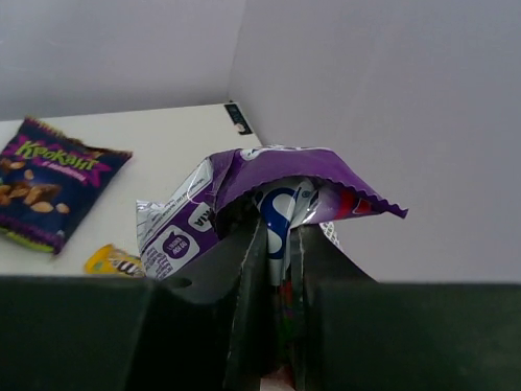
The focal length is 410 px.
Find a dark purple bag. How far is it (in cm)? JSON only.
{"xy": [45, 183], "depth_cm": 63.8}
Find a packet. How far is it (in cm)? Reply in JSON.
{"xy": [269, 193], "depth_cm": 12.3}
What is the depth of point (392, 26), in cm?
57.7
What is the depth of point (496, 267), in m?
0.492
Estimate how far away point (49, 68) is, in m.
0.785
